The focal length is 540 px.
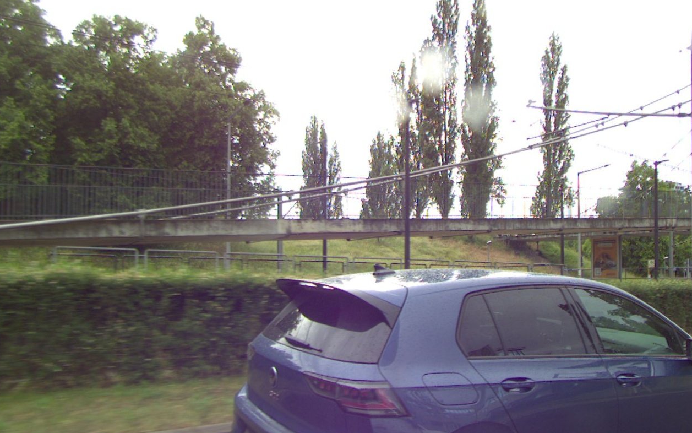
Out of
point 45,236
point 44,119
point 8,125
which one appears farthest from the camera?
point 44,119

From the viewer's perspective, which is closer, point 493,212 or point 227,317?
point 227,317

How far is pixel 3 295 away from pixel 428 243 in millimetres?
52976

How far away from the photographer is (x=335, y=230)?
681 inches

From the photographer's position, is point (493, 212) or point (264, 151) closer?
point (493, 212)

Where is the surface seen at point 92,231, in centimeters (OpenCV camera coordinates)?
(-573, 34, 1229)

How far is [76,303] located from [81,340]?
1.74ft

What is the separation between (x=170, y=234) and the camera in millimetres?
15036

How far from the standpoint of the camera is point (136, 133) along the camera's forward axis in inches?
1320

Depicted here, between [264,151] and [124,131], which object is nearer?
[124,131]

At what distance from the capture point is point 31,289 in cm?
553

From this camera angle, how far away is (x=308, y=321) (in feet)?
7.72

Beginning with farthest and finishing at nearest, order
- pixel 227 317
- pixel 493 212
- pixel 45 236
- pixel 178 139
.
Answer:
pixel 178 139 → pixel 493 212 → pixel 45 236 → pixel 227 317

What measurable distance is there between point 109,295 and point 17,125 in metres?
29.0

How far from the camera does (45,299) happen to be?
563 cm

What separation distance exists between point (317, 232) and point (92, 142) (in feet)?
70.6

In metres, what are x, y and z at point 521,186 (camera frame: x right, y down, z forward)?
(6.36, -1.02, 19.84)

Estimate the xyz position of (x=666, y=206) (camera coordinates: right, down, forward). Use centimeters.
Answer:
(1458, -42, 2466)

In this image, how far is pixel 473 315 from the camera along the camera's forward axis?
2.74m

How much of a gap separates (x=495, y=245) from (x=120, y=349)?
197ft

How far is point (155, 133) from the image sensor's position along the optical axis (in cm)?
3530

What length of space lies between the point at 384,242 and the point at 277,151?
17.6 meters

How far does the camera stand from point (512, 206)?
774 inches
